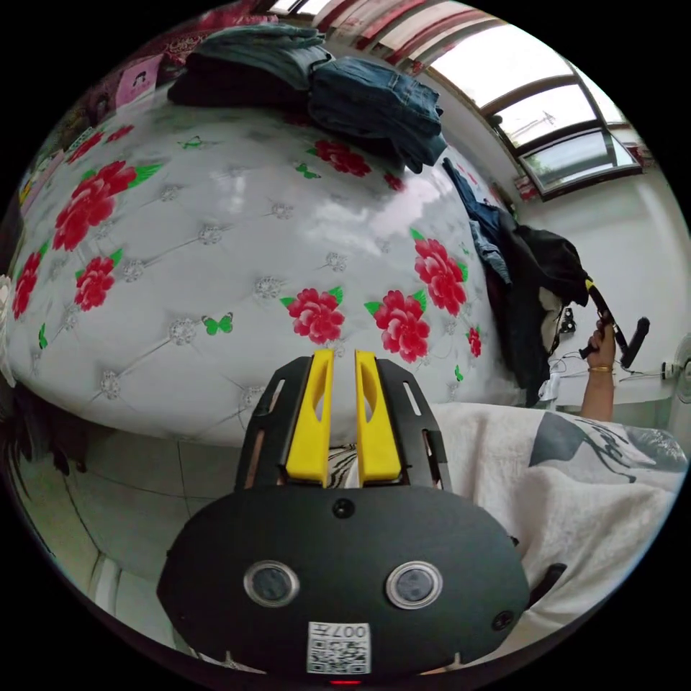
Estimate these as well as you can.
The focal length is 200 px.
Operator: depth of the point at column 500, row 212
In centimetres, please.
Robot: 64.1 centimetres
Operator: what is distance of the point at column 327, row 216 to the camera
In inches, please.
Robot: 13.7 inches
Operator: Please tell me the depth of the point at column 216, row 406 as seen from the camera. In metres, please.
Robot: 0.232 metres
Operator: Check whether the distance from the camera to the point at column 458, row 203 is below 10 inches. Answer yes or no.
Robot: no
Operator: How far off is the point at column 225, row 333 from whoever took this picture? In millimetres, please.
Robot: 248 millimetres
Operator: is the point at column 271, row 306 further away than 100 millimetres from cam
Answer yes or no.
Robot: yes
